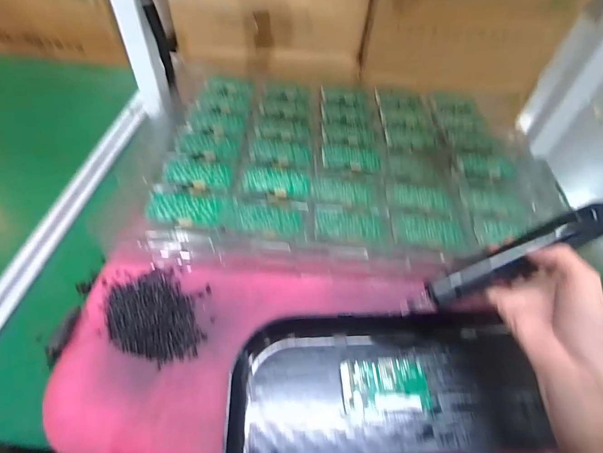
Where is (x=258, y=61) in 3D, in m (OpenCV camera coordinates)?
(-0.128, -0.491, 1.042)

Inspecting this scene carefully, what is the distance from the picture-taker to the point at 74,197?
55.6cm

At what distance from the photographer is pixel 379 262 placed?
459 mm

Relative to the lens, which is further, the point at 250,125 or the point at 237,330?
the point at 250,125

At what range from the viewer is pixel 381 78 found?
3.468 feet

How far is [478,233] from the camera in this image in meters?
0.494

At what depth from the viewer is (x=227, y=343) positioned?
1.366ft

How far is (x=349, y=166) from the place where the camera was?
1.882 ft

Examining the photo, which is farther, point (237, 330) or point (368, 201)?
point (368, 201)

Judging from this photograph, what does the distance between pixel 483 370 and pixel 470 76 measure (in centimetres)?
92.1

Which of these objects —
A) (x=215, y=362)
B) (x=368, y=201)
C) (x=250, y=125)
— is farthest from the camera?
(x=250, y=125)

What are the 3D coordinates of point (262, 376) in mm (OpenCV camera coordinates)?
(-44, 168, 390)

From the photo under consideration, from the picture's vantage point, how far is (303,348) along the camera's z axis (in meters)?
0.413

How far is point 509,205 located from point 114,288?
0.582m

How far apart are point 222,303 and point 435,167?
1.325ft

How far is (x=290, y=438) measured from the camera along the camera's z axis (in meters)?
0.354

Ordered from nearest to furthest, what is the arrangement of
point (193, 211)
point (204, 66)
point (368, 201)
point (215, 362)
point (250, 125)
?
point (215, 362)
point (193, 211)
point (368, 201)
point (250, 125)
point (204, 66)

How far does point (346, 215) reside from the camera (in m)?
0.509

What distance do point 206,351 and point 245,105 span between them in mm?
445

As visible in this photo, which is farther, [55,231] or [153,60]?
[153,60]

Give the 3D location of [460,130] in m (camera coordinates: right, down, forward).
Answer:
(0.299, -0.181, 0.656)

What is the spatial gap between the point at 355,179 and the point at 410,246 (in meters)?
0.144

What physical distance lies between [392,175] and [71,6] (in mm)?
965
